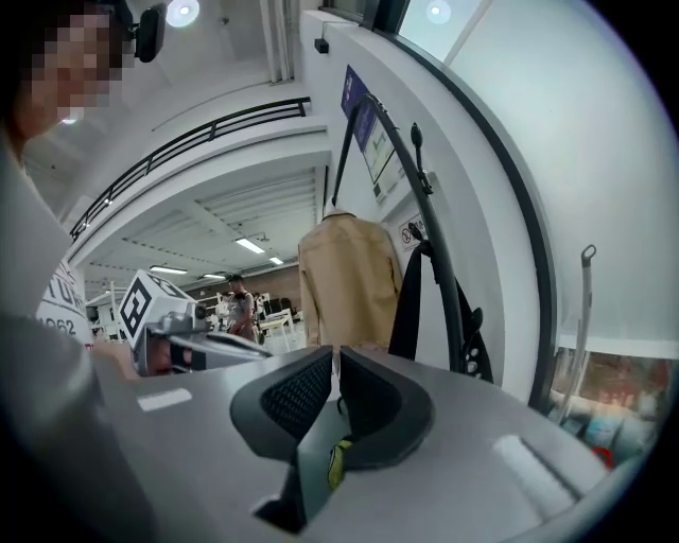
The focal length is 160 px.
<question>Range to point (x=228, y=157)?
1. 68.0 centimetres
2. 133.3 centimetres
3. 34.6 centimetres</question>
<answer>2. 133.3 centimetres</answer>
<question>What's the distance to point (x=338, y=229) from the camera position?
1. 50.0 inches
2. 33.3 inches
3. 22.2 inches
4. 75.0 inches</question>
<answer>2. 33.3 inches</answer>
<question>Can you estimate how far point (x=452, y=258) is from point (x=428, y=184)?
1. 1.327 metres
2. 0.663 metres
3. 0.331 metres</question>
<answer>3. 0.331 metres</answer>
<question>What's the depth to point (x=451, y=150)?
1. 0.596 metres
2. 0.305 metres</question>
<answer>2. 0.305 metres</answer>
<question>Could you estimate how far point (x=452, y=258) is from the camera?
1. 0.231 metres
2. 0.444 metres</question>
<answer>2. 0.444 metres</answer>
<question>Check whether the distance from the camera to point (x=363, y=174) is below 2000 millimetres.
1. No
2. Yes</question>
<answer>2. Yes</answer>
